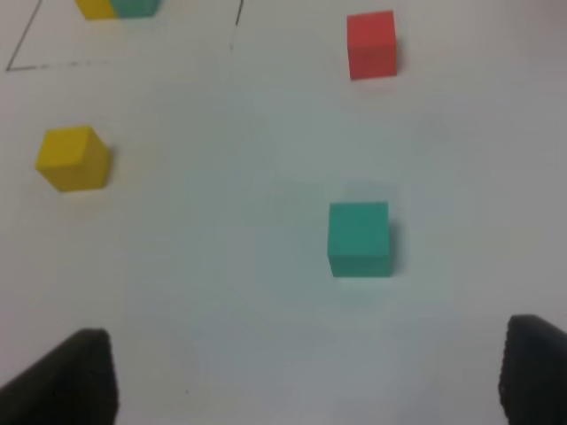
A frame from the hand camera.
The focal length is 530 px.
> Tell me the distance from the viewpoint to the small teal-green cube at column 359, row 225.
The depth is 36 cm.
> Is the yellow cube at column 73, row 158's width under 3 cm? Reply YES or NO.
NO.
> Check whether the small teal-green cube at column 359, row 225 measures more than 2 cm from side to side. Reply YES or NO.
YES.
